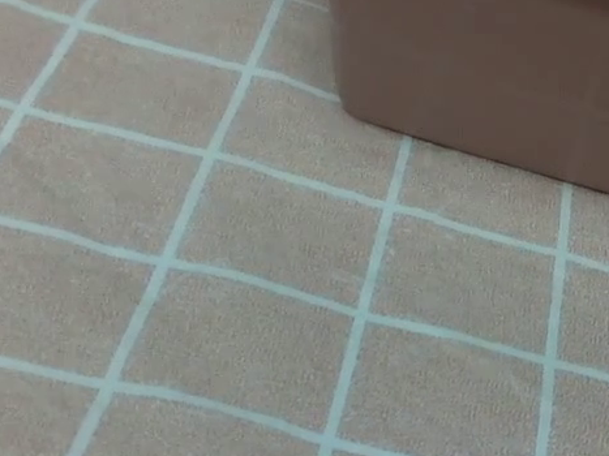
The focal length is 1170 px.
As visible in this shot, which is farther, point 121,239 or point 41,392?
point 121,239

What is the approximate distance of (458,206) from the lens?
1.015 ft

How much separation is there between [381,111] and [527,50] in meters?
0.050

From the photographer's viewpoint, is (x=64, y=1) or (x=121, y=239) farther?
(x=64, y=1)

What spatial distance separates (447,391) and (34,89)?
0.133 meters

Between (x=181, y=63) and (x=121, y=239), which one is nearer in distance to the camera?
(x=121, y=239)

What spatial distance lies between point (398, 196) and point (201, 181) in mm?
50

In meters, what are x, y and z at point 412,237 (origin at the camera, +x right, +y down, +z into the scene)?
(0.027, 0.002, 0.298)

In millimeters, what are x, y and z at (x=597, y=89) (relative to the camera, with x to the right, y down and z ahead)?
(72, -35, 287)

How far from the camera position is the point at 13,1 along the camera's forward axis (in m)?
0.339

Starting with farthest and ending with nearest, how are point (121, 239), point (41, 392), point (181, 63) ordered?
point (181, 63) → point (121, 239) → point (41, 392)

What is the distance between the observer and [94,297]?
269 mm

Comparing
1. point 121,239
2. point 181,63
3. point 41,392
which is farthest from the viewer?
point 181,63

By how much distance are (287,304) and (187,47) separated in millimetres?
95

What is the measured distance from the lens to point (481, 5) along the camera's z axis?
0.275 metres

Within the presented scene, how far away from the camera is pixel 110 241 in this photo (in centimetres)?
28.2

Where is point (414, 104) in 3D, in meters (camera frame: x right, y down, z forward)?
(0.029, -0.033, 0.312)

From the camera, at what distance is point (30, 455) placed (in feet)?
0.781

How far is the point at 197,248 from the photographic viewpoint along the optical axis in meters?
0.285

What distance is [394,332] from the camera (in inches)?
10.81

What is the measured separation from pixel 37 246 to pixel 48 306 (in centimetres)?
1.8

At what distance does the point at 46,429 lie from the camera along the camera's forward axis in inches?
9.55

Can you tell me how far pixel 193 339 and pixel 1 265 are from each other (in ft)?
0.148
